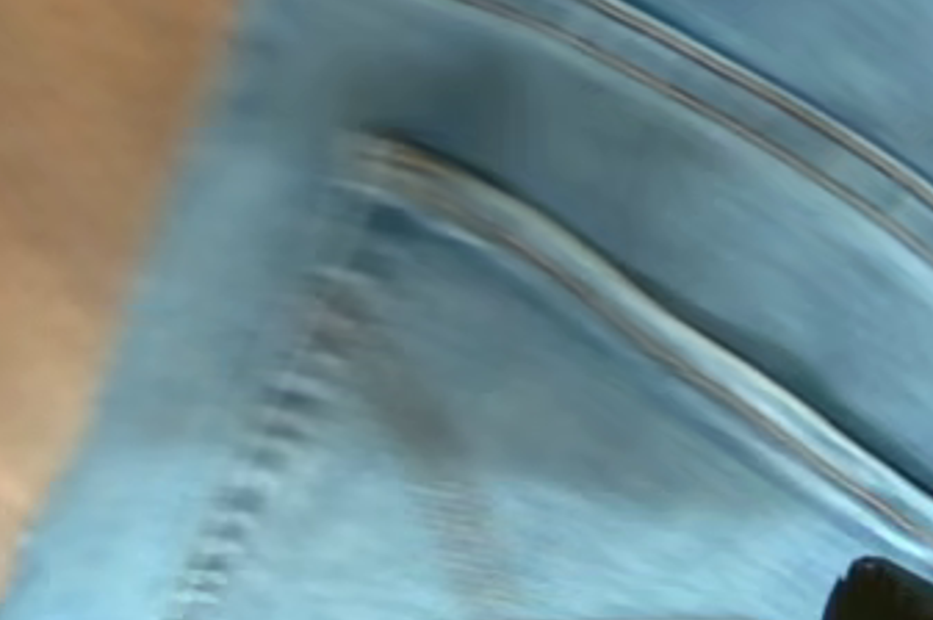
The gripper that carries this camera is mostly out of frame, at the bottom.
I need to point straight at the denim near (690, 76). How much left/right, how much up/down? 6 centimetres to the right, 3 centimetres up
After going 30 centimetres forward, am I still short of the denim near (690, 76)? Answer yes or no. no
